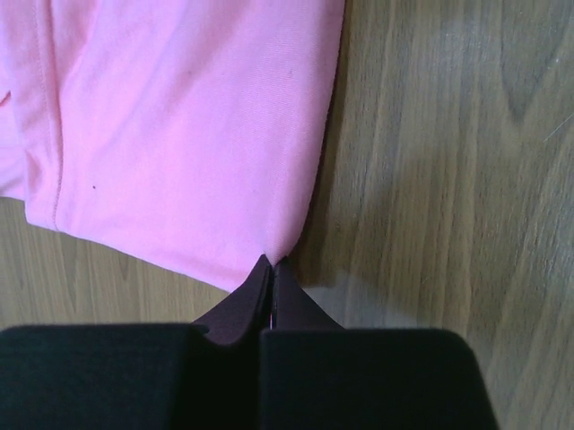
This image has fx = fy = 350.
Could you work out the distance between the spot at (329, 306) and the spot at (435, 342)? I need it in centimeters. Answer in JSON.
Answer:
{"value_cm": 13.2}
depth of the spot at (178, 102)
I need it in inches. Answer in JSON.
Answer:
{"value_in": 6.5}
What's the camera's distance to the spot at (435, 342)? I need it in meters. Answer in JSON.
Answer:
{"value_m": 0.032}
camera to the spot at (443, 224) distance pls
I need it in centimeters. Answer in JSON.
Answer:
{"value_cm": 12.8}
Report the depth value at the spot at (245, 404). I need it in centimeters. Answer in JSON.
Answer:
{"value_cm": 6.1}
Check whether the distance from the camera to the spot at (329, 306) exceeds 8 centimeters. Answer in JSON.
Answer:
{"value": true}
